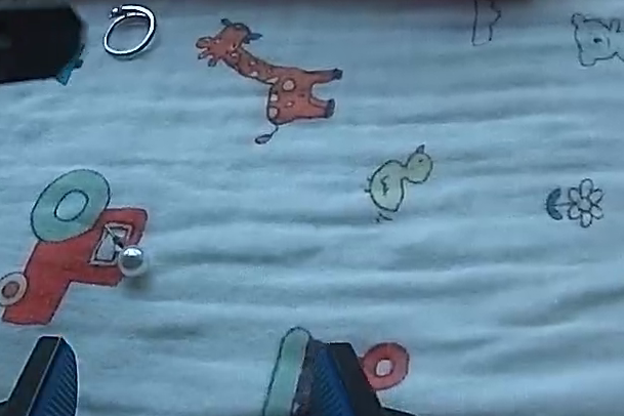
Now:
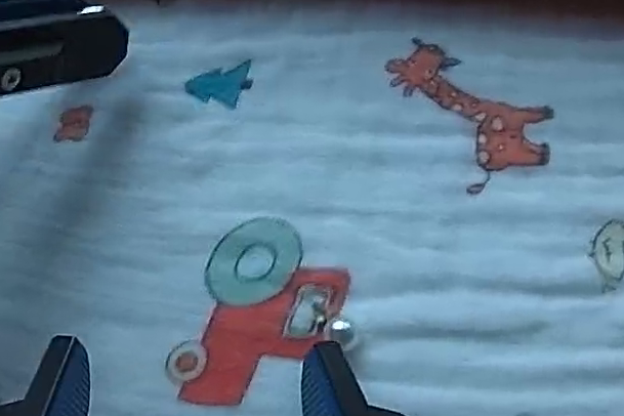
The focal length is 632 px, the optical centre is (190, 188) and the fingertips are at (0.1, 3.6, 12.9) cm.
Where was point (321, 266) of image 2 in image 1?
[124, 207]
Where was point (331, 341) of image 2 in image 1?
[117, 260]
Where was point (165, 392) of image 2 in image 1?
out of view
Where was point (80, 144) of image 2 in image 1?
out of view
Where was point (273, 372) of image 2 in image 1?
[79, 295]
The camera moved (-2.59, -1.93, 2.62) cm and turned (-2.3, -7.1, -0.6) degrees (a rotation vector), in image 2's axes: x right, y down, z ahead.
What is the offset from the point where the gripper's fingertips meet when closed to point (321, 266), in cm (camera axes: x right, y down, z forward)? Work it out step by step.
In image 1: (124, 207)
Lens distortion: small
Corrected for the turn = (124, 207) rotated by (2.3, 7.1, 0.6) degrees = (203, 181)
Parallax in x = 203 - 321 = -118 px
Pixels from centre = 203 - 190 = 13 px
Depth = (focal length · move right - pixels from centre · move ahead) / parallax = (632 · (-2.59) - 13 · 2.62) / (-118) = (-1636.88 - 34.06) / (-118) = -1670.94 / (-118) = 14.2 cm
Right of the camera = (x - centre x) · depth / focal length = (321 - 190) · 14.2 / 632 = 2.9 cm
Down from the camera = (y - centre y) · depth / focal length = (266 - 188) · 14.2 / 632 = 1.8 cm
Offset = (right, down, depth) - fingertips = (2.9, 1.8, 14.2) - (0.1, 3.6, 12.9) = (2.8, -1.8, 1.3) cm
Between the fingers? no
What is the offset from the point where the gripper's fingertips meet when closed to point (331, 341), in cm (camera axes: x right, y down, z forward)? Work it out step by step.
In image 1: (117, 260)
Lens distortion: small
Corrected for the turn = (117, 260) rotated by (2.3, 7.1, 0.6) degrees = (195, 234)
Parallax in x = 195 - 331 = -136 px
Pixels from centre = 195 - 190 = 5 px
Depth = (focal length · move right - pixels from centre · move ahead) / parallax = (632 · (-2.59) - 5 · 2.62) / (-136) = (-1636.88 - 13.1) / (-136) = -1649.98 / (-136) = 12.1 cm
Right of the camera = (x - centre x) · depth / focal length = (331 - 190) · 12.1 / 632 = 2.7 cm
Down from the camera = (y - centre y) · depth / focal length = (341 - 188) · 12.1 / 632 = 2.9 cm
Offset = (right, down, depth) - fingertips = (2.7, 2.9, 12.1) - (0.1, 3.6, 12.9) = (2.6, -0.7, -0.8) cm
Between the fingers? maybe
